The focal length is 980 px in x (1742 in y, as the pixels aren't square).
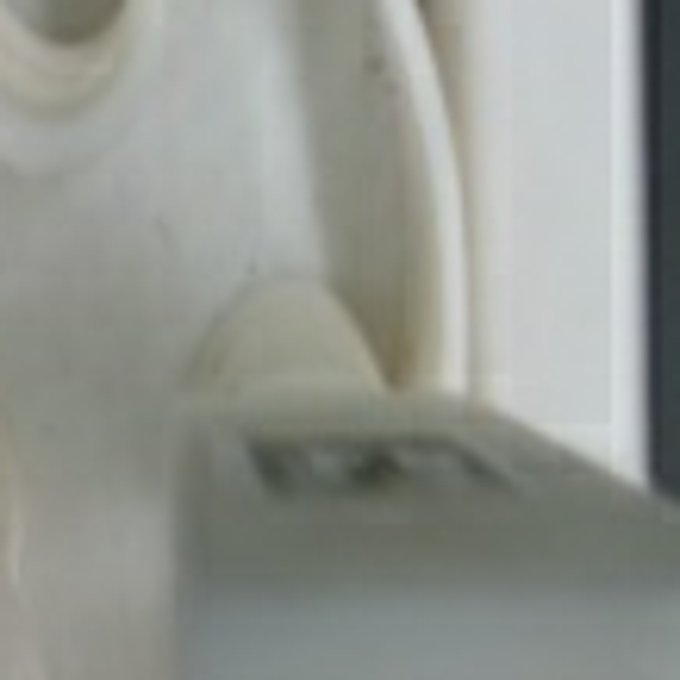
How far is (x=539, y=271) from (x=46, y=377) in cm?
7.1

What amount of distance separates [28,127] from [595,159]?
73 mm

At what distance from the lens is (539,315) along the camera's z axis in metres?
0.132

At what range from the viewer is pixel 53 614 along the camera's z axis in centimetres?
14.9

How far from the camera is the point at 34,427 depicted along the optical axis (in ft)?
0.473

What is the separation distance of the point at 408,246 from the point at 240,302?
25 mm

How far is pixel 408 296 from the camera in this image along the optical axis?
5.63 inches

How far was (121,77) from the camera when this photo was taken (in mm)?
131

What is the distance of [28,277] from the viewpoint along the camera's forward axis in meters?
0.141

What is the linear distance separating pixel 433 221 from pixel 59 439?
0.194 feet

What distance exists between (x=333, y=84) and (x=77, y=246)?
0.130 ft

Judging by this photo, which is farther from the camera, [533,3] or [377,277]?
[377,277]

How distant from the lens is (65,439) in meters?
0.146

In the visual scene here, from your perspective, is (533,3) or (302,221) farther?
(302,221)

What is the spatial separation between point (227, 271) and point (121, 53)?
25 millimetres

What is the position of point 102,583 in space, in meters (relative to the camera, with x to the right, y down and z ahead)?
(-0.037, 0.021, 0.151)

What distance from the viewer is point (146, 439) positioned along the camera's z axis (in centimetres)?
14.8

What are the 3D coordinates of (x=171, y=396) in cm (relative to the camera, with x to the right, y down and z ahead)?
(-2.6, 0.5, 14.8)

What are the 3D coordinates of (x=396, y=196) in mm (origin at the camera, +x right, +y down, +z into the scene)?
(8, -12, 144)

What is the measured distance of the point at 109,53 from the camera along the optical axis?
0.134 meters
